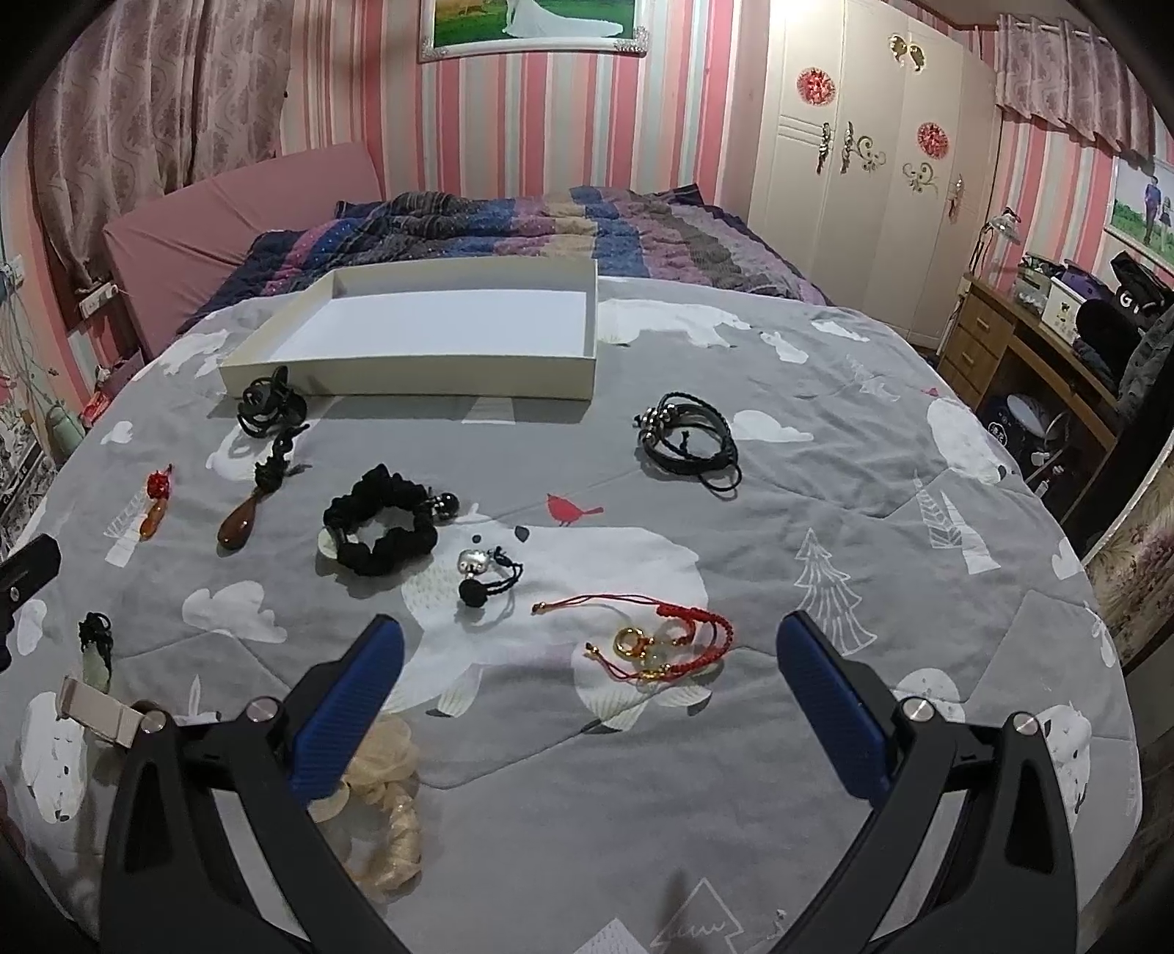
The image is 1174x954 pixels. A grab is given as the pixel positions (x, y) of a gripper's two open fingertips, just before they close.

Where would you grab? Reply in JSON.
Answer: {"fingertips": [[258, 458], [308, 467]]}

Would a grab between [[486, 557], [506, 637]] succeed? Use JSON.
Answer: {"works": true}

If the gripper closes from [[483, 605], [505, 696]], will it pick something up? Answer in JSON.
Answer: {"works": false, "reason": "finger_hits_object"}

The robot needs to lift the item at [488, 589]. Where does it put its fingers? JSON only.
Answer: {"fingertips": [[486, 565], [504, 625]]}

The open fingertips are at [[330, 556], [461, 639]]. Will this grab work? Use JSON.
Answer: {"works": false, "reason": "slips"}

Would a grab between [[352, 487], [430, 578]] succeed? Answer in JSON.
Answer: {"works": true}

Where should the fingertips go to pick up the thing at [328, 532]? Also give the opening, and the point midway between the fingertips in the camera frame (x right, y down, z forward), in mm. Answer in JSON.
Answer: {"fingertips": [[373, 591], [419, 476]], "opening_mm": 80, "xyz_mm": [-100, 24, 224]}

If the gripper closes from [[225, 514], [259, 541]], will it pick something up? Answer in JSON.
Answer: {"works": true}

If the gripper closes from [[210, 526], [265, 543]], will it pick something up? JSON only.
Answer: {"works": true}

